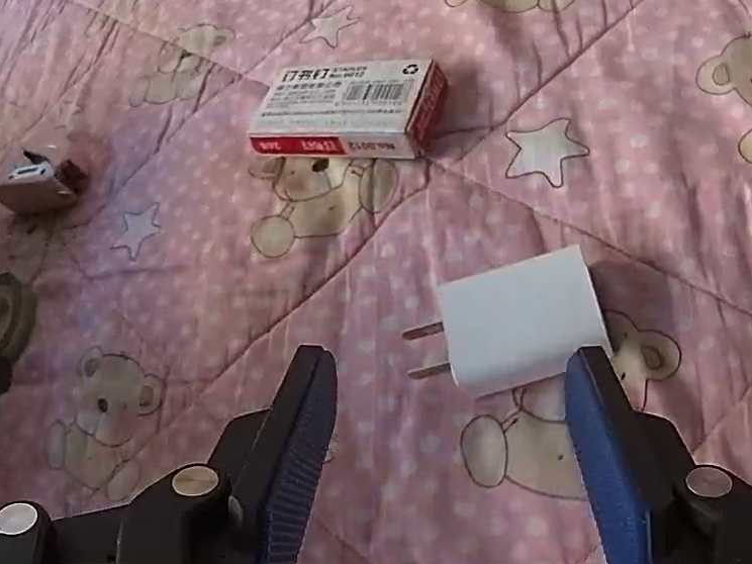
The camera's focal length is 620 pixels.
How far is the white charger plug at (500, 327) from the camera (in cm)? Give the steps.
True size ≈ 3.2 cm
Edge pixels: (484, 272), (518, 385)
Apparent size = √((518 - 484)² + (385 - 272)²) = 118 px
Distance from the camera = focal length × true size / apparent size = 620 × 3.2 / 118 = 16.8 cm
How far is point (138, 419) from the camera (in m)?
0.199
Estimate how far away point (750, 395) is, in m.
0.147
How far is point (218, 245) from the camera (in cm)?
22.7
